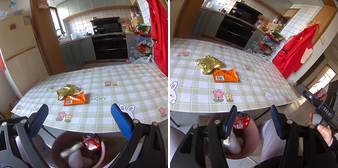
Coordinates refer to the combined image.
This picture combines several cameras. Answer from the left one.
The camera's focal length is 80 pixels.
### How far is it from the red soda can seen at (92, 141) over to the brown round bin seen at (55, 146)? Roughly is fine.
20 centimeters.

### How far is it from the gold foil wrapper seen at (67, 90) over to the checked bunny tablecloth seen at (118, 97)? Roughly is fine.
29 centimeters.

### How far is it from the orange snack packet seen at (75, 99) over to the fridge seen at (19, 51)? Roughly is fine.
77 centimeters.

